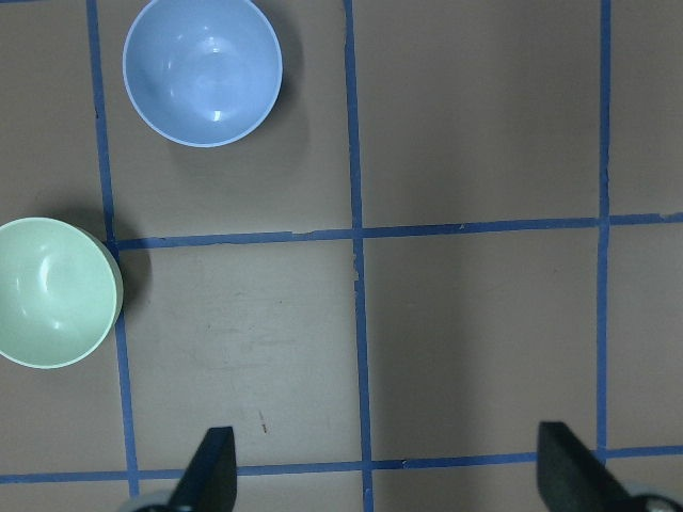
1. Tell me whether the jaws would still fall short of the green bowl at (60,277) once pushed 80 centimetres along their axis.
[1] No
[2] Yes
[1] No
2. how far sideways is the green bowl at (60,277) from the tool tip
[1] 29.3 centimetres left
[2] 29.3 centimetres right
[1] 29.3 centimetres left
